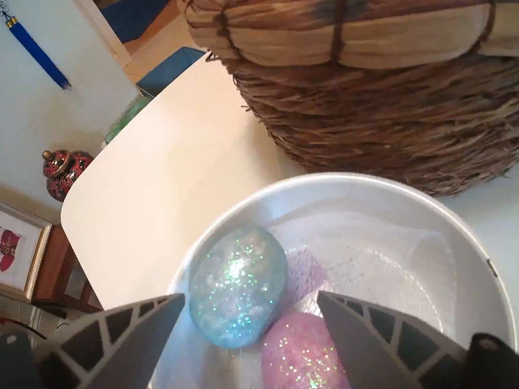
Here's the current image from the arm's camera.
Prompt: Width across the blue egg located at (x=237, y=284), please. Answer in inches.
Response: 1.9 in.

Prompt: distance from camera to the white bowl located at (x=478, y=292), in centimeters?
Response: 9.7 cm.

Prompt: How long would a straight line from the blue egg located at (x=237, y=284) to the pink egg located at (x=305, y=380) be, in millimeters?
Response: 41 mm.

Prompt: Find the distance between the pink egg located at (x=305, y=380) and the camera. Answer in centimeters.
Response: 9.2 cm.

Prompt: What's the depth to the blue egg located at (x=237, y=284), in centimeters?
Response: 11.2 cm.

